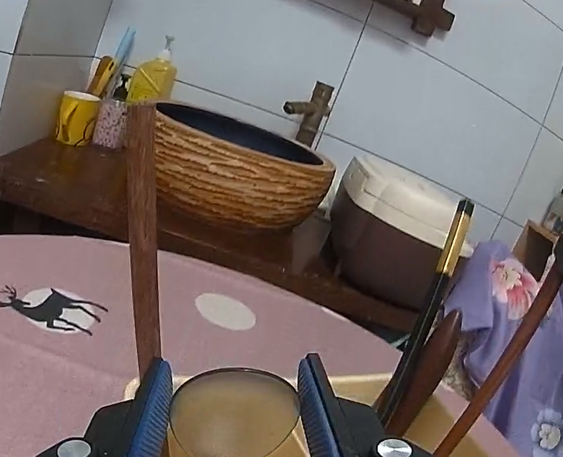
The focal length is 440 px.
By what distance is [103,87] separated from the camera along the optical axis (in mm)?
909

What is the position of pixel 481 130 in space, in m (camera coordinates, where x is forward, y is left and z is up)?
(1.092, -0.545, 0.269)

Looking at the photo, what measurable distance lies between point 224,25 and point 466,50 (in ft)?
2.012

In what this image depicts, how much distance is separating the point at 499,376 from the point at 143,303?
0.140 m

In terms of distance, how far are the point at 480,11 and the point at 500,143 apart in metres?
0.361

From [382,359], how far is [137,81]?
2.511 ft

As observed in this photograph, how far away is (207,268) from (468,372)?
499 mm

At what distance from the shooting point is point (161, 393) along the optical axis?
4.03 inches

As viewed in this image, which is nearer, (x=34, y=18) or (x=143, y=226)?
(x=143, y=226)

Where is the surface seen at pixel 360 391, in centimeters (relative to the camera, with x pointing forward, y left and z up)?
(18.4, -3.6, -7.1)

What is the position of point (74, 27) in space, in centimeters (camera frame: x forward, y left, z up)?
(76.7, 41.0, 42.1)

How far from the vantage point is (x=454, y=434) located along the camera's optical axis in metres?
0.163

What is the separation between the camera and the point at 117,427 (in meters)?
0.084

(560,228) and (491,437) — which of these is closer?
(491,437)

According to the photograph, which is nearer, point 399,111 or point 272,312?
point 272,312

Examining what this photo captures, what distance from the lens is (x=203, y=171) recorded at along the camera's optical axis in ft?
2.115

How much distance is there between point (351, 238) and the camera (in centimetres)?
69.0

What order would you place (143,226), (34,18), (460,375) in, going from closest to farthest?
(143,226) → (34,18) → (460,375)

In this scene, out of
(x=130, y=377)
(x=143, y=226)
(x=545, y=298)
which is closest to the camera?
(x=143, y=226)

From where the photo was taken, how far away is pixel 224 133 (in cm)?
95.1

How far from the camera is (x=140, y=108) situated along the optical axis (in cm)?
10.8

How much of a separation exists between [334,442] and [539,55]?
1.304 metres

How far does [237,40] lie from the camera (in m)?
0.972
